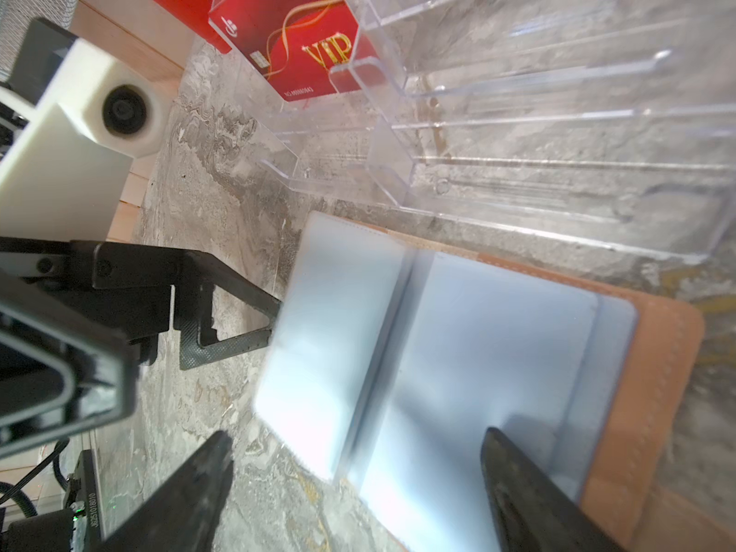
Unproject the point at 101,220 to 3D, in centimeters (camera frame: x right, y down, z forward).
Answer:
(-12.2, -2.4, 13.7)

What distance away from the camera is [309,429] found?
13.6 centimetres

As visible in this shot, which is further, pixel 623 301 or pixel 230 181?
pixel 230 181

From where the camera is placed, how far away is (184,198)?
357 mm

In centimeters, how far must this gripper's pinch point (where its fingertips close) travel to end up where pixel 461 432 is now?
3.4

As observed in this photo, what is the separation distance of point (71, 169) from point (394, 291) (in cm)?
13.9

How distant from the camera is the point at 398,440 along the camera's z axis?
0.119 m

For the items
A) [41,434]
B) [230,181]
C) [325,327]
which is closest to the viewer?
[41,434]

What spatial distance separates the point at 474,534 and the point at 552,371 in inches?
2.10

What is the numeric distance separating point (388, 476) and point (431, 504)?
0.018m

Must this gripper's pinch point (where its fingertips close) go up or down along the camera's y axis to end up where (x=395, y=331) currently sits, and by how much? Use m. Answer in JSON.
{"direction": "up", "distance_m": 0.028}

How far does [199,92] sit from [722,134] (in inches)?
19.00

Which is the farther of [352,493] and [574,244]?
[352,493]

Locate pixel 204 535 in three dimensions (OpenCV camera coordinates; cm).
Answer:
(-4.3, 6.3, 8.0)

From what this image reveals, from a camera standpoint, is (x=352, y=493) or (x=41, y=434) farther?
(x=352, y=493)

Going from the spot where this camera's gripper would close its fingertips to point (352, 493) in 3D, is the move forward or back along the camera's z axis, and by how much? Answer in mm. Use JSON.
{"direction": "forward", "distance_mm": 40}

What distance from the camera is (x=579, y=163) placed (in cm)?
10.4

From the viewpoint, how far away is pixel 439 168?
0.454 feet

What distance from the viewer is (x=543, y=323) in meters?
0.095

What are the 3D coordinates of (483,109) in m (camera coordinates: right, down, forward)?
(0.048, -0.065, 0.130)

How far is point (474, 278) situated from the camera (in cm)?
11.1

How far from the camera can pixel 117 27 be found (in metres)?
0.441

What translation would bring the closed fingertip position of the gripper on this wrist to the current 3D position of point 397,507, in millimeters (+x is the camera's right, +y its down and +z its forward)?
(13, 31, 21)

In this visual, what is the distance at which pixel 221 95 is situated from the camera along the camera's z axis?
13.35 inches

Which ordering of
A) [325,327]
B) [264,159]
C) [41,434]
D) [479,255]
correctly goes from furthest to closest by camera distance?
1. [264,159]
2. [325,327]
3. [479,255]
4. [41,434]

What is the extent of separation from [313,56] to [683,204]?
0.479ft

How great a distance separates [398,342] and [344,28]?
11.8 centimetres
